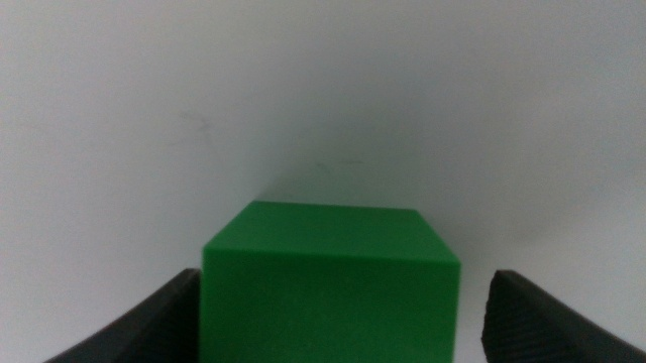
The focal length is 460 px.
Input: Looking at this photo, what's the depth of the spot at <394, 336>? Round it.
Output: It's 3 inches away.
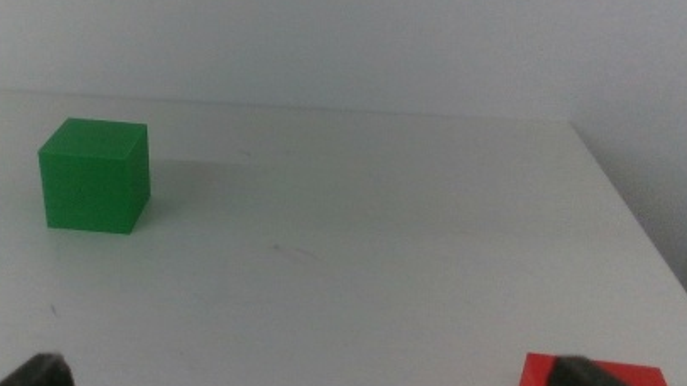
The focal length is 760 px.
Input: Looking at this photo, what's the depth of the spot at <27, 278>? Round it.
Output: It's 16 inches away.
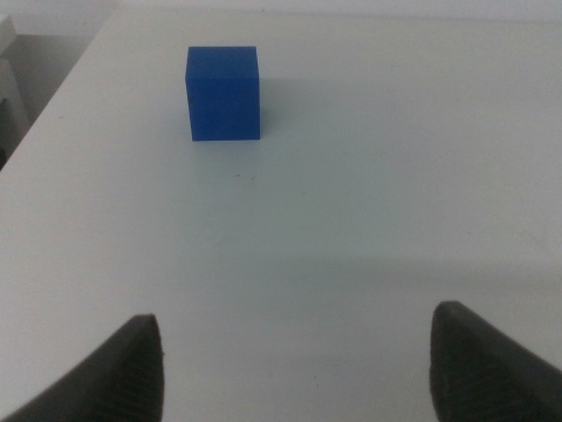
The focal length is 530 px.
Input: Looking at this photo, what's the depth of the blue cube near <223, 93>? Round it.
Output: It's 15 inches away.
